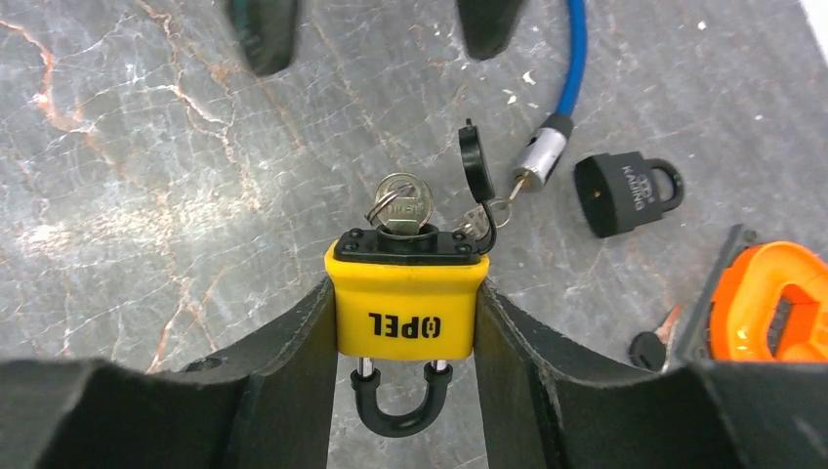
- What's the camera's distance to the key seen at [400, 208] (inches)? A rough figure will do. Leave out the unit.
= 5
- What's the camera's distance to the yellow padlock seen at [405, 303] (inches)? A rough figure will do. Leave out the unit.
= 5
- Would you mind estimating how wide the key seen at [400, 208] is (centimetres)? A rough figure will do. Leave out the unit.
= 2
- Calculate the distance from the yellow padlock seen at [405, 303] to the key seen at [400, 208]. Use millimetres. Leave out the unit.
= 29
